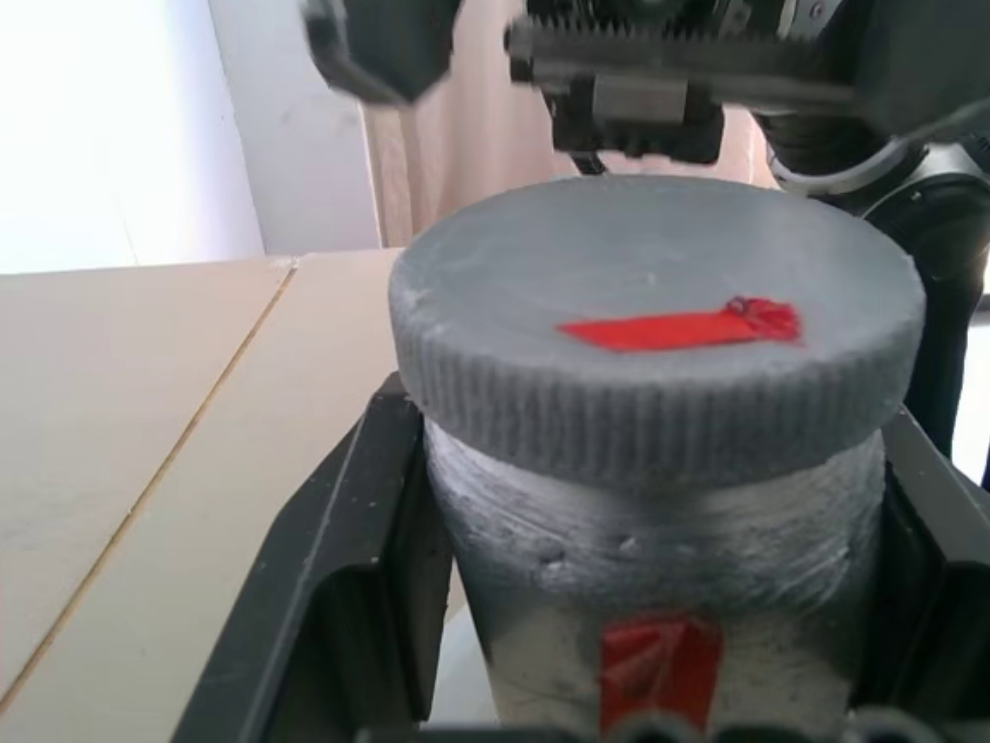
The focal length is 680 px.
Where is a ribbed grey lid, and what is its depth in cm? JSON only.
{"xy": [537, 260], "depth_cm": 6.6}
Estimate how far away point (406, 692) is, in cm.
6.7
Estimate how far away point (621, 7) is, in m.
0.122
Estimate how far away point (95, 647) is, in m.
0.270
